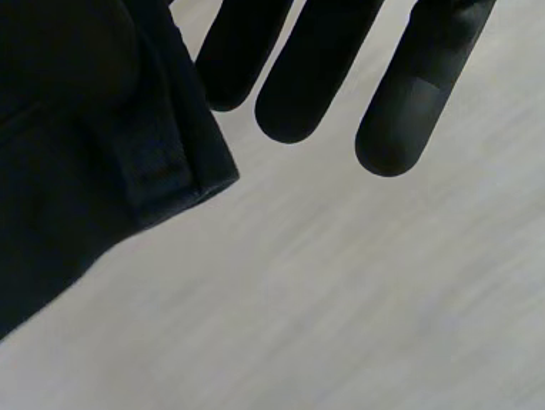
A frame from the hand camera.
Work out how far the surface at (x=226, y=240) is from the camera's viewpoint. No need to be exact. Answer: 55 cm.
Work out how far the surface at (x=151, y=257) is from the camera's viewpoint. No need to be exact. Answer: 54 cm.
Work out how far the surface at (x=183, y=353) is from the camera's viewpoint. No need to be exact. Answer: 54 cm.
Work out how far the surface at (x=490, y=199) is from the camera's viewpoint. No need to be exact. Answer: 57 cm.
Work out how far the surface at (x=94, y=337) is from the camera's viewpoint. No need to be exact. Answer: 54 cm.
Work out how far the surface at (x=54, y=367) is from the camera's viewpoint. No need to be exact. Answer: 53 cm.
